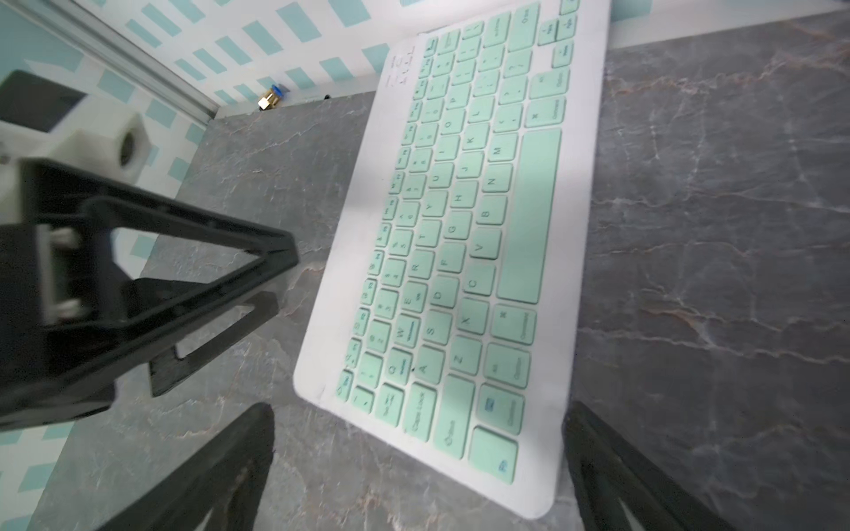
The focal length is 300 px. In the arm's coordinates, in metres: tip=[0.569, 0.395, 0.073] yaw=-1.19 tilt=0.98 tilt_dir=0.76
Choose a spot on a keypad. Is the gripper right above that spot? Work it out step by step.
Keypad: pixel (460, 256)
Going straight down, the gripper lands at: (470, 420)
Offset right in the picture ~ 0.001 m
Offset up in the picture ~ 0.073 m
Picture right, in the arm's axes = (cos(yaw), sin(yaw)) = (cos(-1.19), sin(-1.19)) = (0.372, -0.928)
Picture up, in the arm's axes = (-sin(yaw), cos(yaw)) = (0.928, 0.372)
Move = offset right * picture right + offset up * picture up = 0.001 * (0.372, -0.928) + 0.073 * (0.928, 0.372) = (0.068, 0.026) m
Goal = tip + move = (0.569, 0.395) + (0.068, 0.026) = (0.637, 0.421) m
Distance to move = sqrt(0.068**2 + 0.026**2) = 0.073 m
Lined up (within 0.02 m)? 0.073 >= 0.02, so no
